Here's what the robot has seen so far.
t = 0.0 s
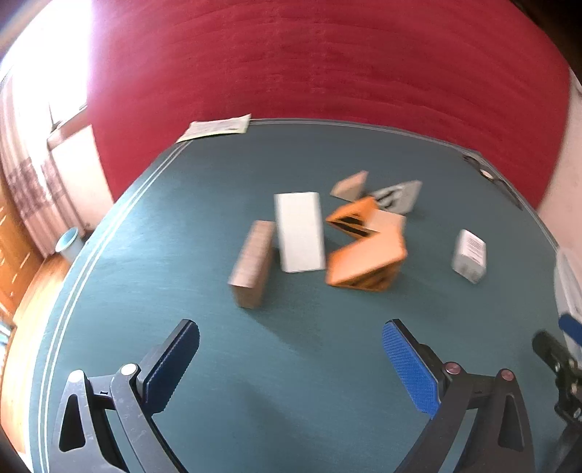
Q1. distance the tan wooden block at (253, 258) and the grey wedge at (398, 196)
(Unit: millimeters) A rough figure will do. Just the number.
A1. 149

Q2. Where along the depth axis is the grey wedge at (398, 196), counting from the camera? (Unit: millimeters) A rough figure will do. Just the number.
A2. 194

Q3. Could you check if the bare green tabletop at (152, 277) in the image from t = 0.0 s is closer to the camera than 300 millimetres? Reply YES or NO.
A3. YES

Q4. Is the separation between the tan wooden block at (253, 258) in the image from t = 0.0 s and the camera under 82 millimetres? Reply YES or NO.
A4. NO

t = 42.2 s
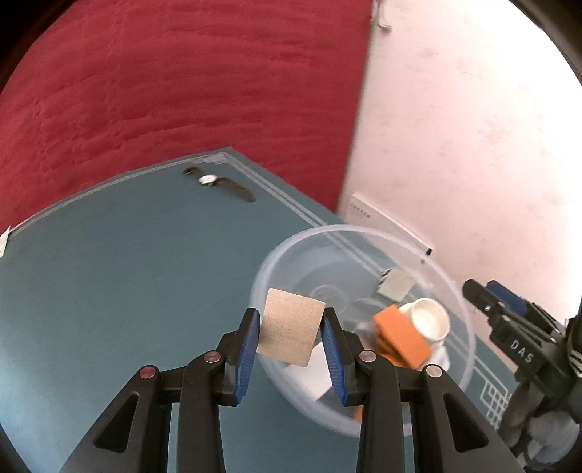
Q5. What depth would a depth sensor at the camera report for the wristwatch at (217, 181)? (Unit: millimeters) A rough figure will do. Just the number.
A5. 351

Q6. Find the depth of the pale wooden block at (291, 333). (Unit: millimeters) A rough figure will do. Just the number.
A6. 108

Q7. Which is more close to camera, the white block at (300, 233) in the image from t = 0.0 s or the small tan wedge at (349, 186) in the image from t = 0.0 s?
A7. white block

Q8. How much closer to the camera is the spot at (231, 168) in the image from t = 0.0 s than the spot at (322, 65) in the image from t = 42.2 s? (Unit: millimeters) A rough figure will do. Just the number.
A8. 211

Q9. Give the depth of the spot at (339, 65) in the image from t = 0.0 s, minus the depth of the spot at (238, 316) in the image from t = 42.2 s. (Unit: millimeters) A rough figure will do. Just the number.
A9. 165

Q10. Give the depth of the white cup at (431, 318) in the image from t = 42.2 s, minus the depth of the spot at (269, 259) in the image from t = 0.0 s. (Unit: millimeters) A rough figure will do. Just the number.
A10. 28

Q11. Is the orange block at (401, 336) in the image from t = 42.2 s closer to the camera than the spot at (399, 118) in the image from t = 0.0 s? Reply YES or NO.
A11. YES

